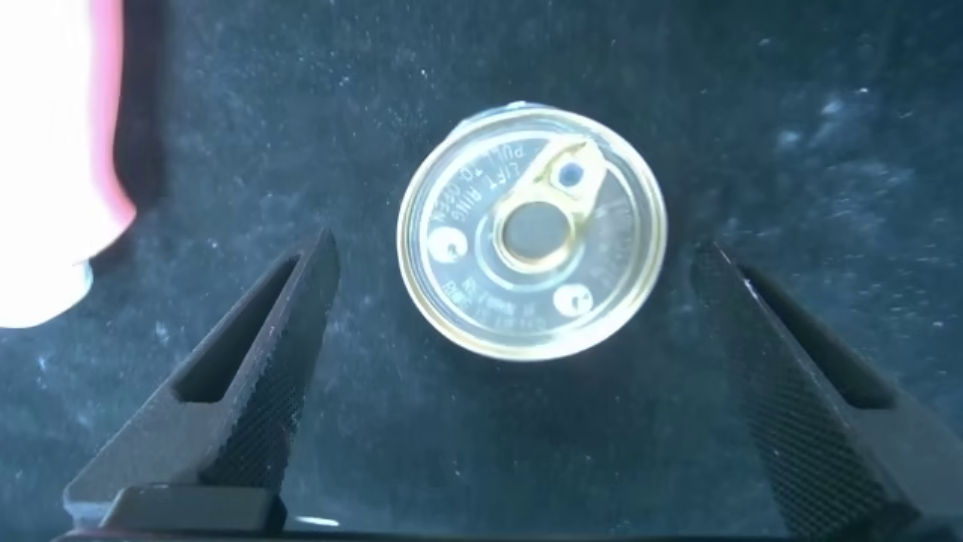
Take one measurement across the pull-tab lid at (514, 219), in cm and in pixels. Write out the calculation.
Real span: about 6.5 cm
Opposite edges: (438, 147), (625, 323)
Apparent span = sqrt((625 - 438)^2 + (323 - 147)^2) = 257 px
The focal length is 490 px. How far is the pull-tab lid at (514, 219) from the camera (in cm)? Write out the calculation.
Depth = focal length * real span / apparent span = 490 * 6.5 / 257 = 12.4 cm
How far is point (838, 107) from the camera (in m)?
0.135
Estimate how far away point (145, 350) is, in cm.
17.7
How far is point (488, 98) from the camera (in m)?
0.137
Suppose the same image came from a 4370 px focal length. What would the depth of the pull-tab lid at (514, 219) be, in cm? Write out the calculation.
Depth = focal length * real span / apparent span = 4370 * 6.5 / 257 = 110.5 cm
